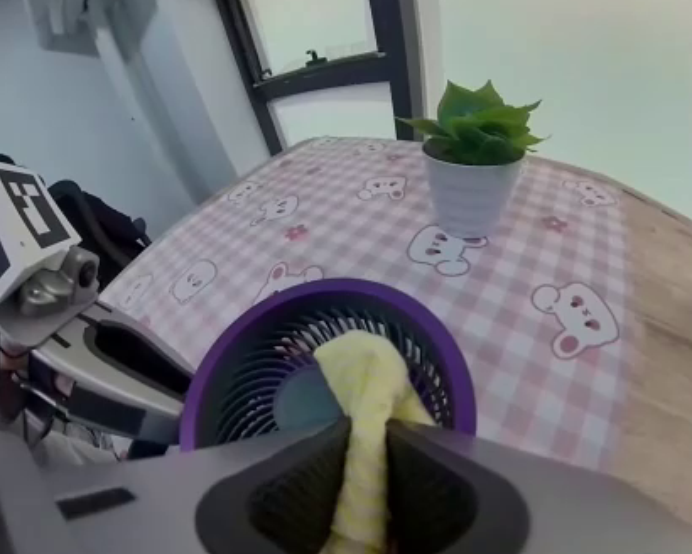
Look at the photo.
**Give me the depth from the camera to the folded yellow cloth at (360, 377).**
about 108 millimeters

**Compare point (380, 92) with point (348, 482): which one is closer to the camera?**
point (348, 482)

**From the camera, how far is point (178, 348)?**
about 274 millimeters

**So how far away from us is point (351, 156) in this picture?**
about 542 millimeters

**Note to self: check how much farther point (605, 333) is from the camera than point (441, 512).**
about 101 millimeters

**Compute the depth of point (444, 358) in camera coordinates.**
about 107 millimeters

